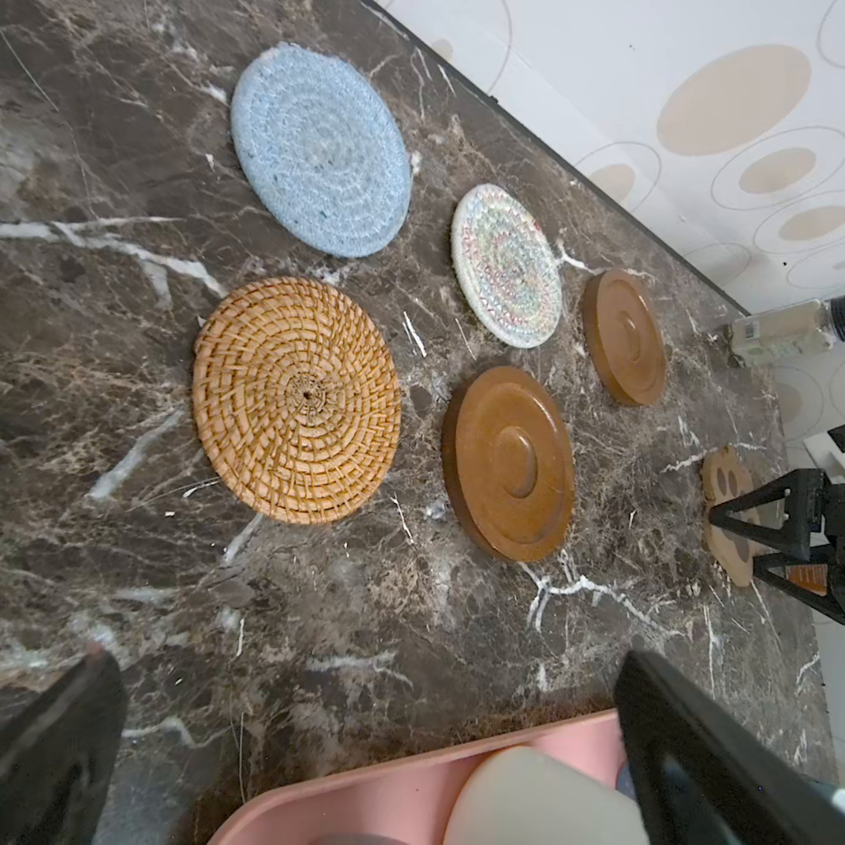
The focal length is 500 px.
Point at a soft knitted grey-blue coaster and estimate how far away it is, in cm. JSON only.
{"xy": [321, 150], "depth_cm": 25.6}
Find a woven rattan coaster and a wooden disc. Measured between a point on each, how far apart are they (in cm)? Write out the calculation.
Woven rattan coaster: at (296, 381), depth ≈ 22.6 cm
Wooden disc: at (510, 470), depth ≈ 30.2 cm
Offset in the image plane ≈ 12.6 cm
Depth offset = 30.2 - 22.6 = 7.6 cm
Straight-line distance = sqrt(offset in the image plane^2 + depth offset^2) = sqrt(12.6^2 + 7.6^2) = 14.7 cm
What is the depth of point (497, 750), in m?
0.25
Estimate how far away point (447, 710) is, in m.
0.25
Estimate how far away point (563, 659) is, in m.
0.31
